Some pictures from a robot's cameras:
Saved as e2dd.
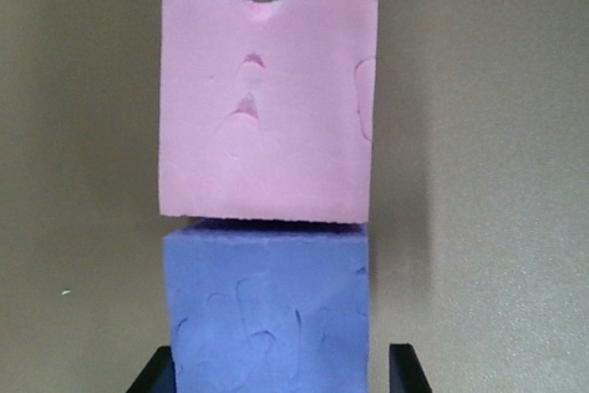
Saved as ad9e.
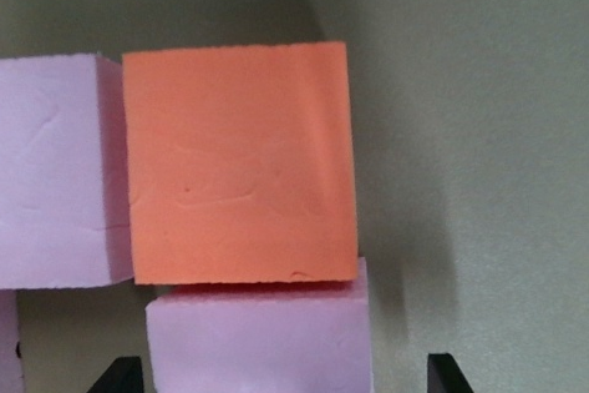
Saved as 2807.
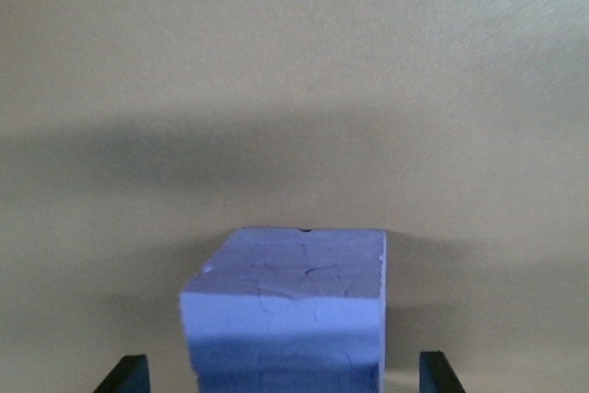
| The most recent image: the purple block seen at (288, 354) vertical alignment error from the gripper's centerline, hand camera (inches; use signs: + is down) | -0.6 |
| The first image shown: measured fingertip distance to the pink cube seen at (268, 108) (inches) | 3.4 |
